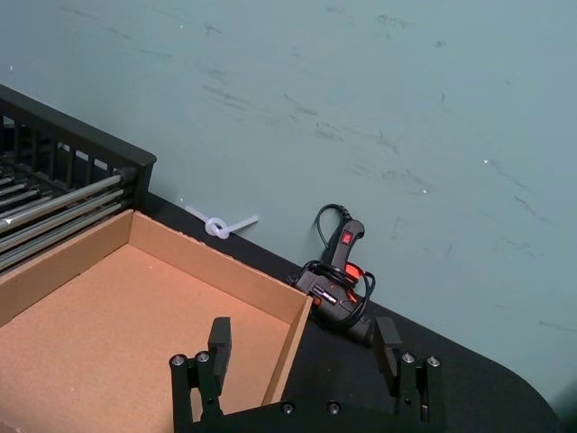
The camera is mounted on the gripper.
When the spot at column 462, row 357 and the spot at column 523, row 124 are compared by camera distance, the farther is the spot at column 462, row 357.
The distance separating the spot at column 523, row 124 and the spot at column 247, row 330 is roughly 0.31 meters.
Of the spot at column 352, row 396 and the spot at column 205, row 59, the more distant from the viewpoint is the spot at column 205, row 59.
From the lens, the spot at column 247, row 330 is about 0.32 meters away.
The spot at column 41, row 299 lies at roughly 0.27 meters from the camera.
From the viewpoint of this photo, the spot at column 483, row 67 is 0.31 meters away.
The straight-line distance between the spot at column 462, row 357 and the spot at column 41, row 299 is 0.42 meters.
